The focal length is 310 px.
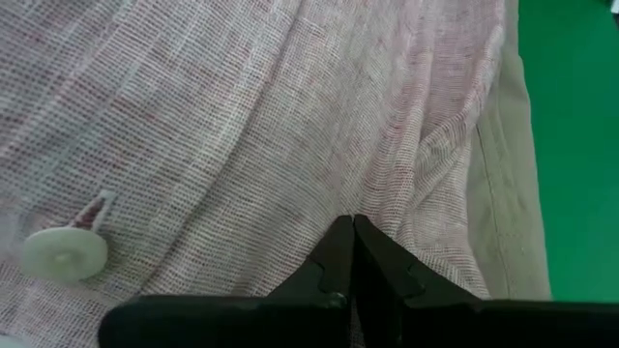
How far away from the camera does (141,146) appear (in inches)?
2.95

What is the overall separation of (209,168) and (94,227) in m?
0.029

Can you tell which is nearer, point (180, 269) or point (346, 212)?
point (180, 269)

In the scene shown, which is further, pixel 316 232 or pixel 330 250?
pixel 316 232

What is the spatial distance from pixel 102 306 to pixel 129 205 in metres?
0.026

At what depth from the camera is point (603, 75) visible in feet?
0.682

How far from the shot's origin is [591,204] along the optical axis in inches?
6.42

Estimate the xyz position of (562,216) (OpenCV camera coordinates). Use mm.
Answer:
(131, 20, 162)

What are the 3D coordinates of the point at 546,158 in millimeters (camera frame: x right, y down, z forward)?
(136, -11, 179)

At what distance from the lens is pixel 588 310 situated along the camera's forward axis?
34 mm

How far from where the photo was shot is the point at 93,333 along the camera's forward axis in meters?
0.074

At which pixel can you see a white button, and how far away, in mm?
(67, 253), 69 mm

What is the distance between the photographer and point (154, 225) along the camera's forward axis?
76 mm

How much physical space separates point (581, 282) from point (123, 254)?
190 mm

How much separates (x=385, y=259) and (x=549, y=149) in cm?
16.8

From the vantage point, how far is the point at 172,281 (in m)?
0.078

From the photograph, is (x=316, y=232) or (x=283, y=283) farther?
(x=316, y=232)

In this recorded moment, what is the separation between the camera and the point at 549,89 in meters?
0.204
